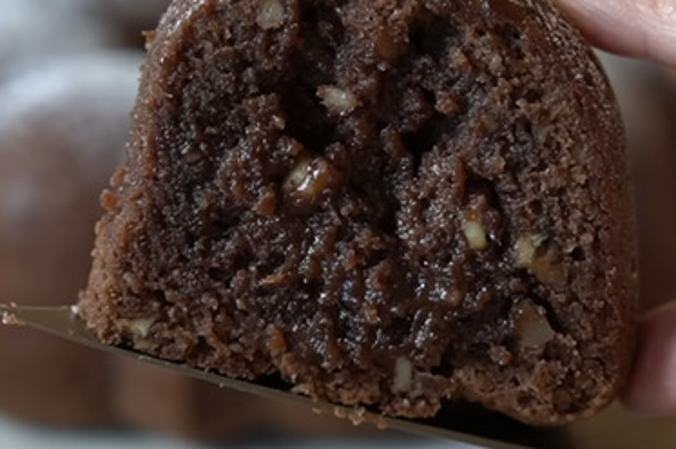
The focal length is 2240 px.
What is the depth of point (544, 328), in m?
0.400
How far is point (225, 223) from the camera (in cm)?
39.8
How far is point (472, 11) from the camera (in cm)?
38.7
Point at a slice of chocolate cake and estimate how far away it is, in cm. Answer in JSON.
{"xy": [374, 185], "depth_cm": 40.1}
